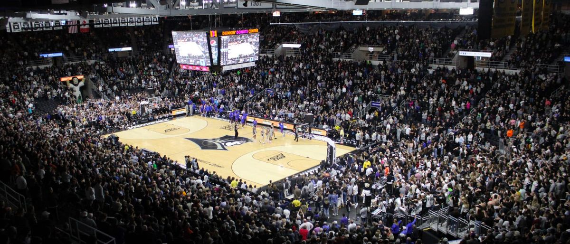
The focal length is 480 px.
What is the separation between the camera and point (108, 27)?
50.7 meters

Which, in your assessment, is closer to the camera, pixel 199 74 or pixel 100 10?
pixel 100 10

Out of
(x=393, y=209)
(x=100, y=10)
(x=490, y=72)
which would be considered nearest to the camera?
(x=393, y=209)

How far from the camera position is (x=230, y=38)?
29375 millimetres

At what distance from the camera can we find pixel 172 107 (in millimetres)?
40000

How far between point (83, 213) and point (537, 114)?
22793 mm

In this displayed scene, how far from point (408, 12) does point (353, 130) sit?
1484cm

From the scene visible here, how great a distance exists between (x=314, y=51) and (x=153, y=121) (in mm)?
14650

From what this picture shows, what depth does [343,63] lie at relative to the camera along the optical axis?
38000 mm

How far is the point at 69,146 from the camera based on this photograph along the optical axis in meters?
20.7

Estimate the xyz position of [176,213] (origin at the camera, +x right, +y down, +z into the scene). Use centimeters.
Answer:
(-280, 237, 1241)

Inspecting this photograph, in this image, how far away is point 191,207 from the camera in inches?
575

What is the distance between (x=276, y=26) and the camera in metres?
47.8

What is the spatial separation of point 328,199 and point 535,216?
753 centimetres

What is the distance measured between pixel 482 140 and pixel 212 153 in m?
15.3

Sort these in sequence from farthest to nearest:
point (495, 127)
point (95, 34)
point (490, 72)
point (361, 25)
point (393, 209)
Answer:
point (95, 34) → point (361, 25) → point (490, 72) → point (495, 127) → point (393, 209)

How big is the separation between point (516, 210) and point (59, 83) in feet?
126

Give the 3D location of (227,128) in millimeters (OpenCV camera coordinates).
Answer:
(-4232, 509, 35562)

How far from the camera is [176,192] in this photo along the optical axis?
51.2 feet

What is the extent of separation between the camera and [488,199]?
1688cm

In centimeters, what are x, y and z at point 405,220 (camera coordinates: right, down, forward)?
(419, 341, 1666)

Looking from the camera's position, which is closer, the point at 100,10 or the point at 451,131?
the point at 100,10

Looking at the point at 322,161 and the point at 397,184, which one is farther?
the point at 322,161
